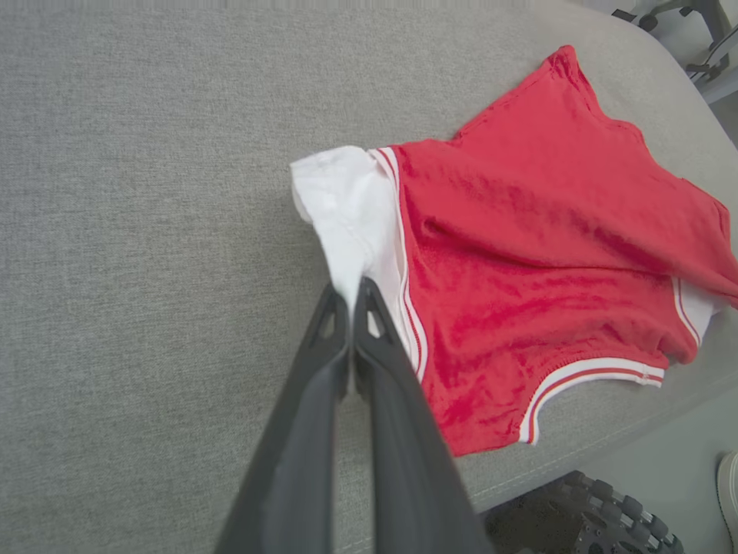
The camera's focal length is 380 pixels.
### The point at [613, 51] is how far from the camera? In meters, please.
~0.430 metres

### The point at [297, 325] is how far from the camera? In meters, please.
~0.189 metres

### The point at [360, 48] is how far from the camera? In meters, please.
~0.277 metres

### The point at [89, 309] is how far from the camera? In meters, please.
~0.151 metres

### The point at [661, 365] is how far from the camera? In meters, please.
~0.287 metres

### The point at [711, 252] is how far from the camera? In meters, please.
~0.329 metres

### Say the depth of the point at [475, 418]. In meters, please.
~0.206 metres

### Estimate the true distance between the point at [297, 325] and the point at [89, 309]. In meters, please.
~0.092 metres

